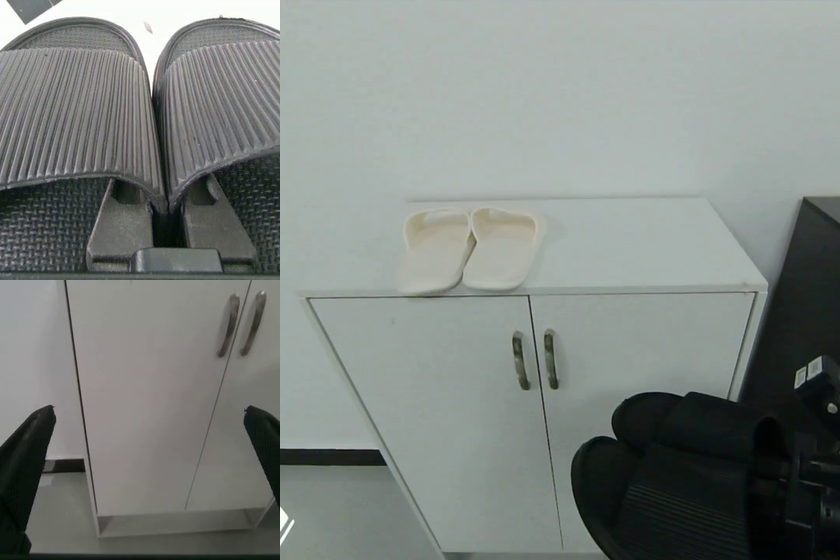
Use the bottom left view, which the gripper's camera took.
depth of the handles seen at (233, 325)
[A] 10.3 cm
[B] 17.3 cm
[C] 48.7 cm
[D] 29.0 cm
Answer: [D]
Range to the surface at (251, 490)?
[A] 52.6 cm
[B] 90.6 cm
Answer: [A]
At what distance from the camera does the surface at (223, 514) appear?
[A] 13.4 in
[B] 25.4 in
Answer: [B]
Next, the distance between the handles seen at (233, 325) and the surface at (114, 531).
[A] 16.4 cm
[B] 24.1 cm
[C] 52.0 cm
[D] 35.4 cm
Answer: [C]
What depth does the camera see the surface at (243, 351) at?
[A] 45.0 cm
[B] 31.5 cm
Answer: [B]
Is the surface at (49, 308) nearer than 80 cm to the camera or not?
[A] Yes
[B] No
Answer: [A]
